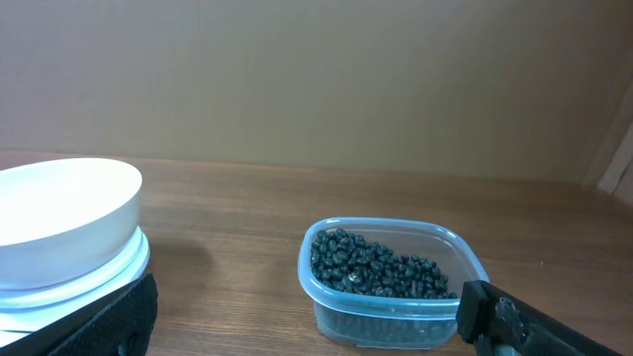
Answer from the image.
the white bowl at pixel <69, 198> horizontal side vs hand: Left.
forward gap from the jaw tips along the gripper's axis to the white bowl at pixel <69, 198>: 250 mm.
